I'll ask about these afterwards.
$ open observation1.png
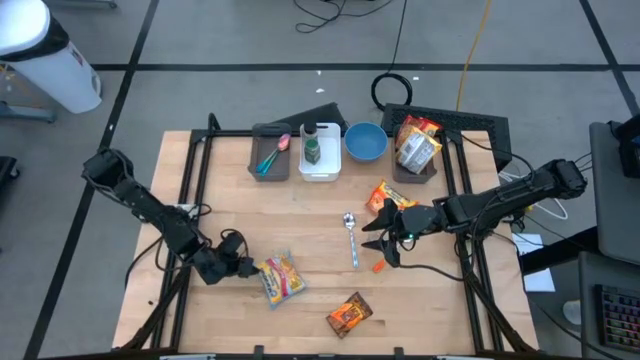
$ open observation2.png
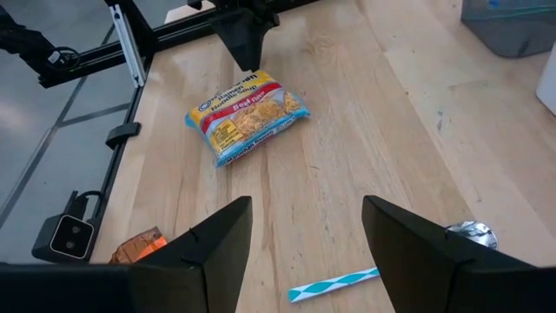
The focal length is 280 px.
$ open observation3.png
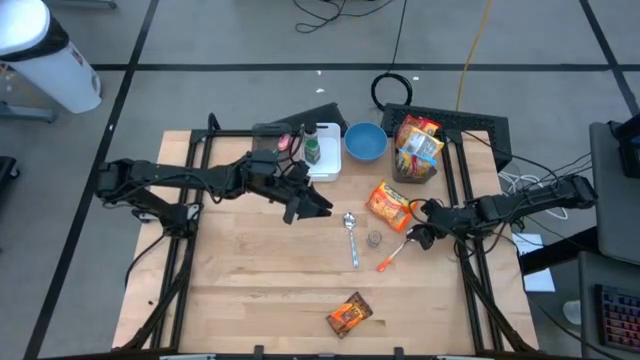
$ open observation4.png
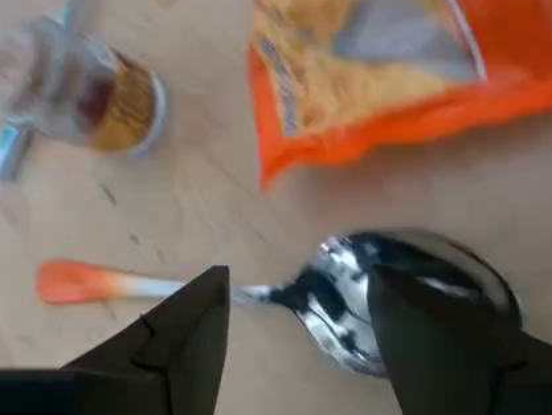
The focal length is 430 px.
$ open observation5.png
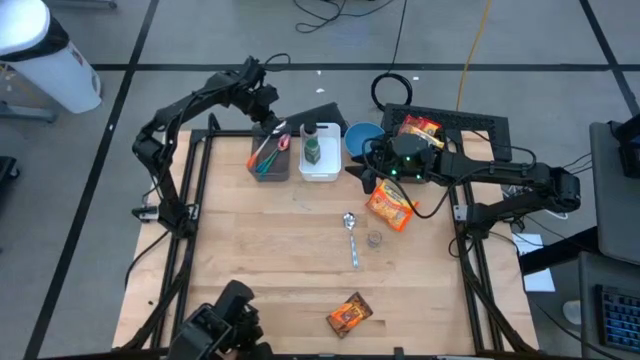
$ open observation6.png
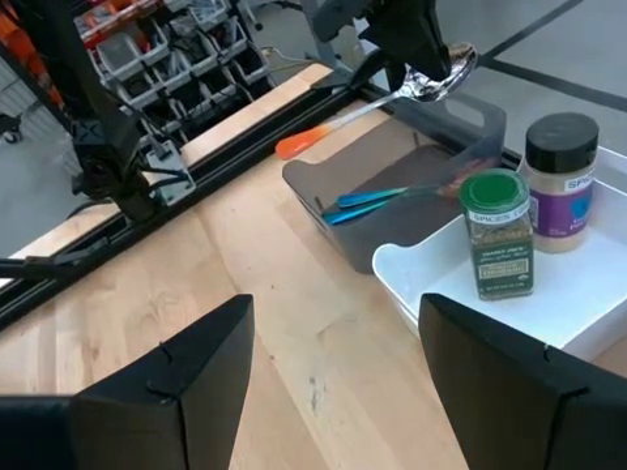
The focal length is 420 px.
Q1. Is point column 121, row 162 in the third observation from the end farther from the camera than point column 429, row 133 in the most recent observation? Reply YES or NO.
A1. NO

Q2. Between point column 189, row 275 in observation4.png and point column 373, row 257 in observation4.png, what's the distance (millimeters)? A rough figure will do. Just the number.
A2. 71

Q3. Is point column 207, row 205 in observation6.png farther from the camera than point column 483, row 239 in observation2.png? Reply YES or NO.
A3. YES

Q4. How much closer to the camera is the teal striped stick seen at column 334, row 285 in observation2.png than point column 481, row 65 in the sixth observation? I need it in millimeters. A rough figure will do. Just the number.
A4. 1892

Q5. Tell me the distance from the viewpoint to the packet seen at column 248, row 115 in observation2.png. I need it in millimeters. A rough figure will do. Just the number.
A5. 351

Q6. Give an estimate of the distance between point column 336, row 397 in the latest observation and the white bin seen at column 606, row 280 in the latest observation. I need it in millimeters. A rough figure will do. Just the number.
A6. 233

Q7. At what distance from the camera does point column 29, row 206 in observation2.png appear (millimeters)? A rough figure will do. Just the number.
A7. 1611

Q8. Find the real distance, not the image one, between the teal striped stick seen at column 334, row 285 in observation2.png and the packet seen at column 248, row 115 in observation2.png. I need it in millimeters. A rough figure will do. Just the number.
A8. 215

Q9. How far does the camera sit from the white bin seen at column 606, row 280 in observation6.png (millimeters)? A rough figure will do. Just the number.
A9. 337

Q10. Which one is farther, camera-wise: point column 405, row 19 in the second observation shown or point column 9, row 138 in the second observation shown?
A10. point column 9, row 138 in the second observation shown

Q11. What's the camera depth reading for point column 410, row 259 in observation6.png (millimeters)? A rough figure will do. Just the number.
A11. 356

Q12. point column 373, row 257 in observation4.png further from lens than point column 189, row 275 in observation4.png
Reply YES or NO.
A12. NO

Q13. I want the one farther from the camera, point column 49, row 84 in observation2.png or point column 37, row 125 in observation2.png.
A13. point column 37, row 125 in observation2.png

